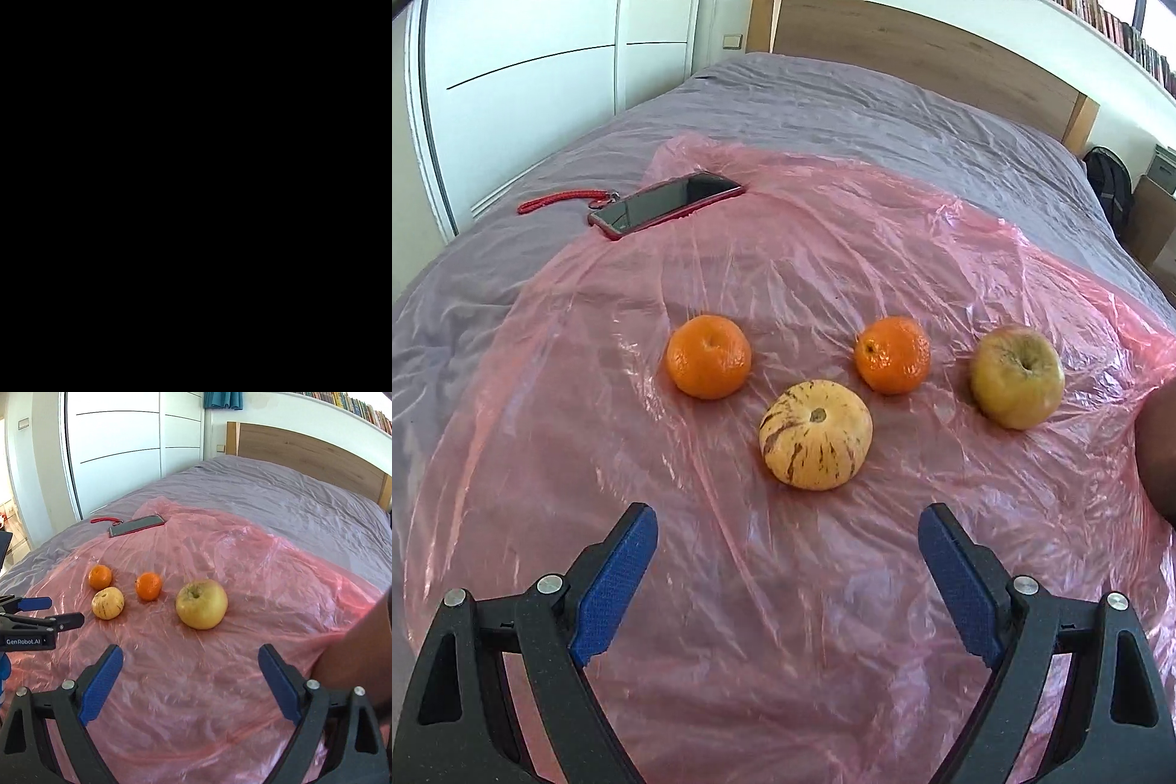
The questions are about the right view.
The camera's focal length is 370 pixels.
Compared with the red lanyard near (560, 201), the grey bedcover near (903, 114) is farther from the lens by 51.9 cm.
Compared with the yellow-green apple near (1017, 377), the pink plastic sheet near (782, 240) is farther from the lens by 7.9 cm.
Compared with pixel (823, 467), pixel (1023, 367) is farther from the lens by 3.2 cm.
Compared with pixel (976, 601), pixel (605, 333) is farther from the lens by 13.3 cm.
Compared with pixel (777, 229), pixel (1054, 267) is farther from the lens by 5.1 cm.
The red case near (668, 203) lies at roughly 32.8 cm from the camera.
Along the camera's viewing axis, pixel (974, 459) is 19.2 cm out.
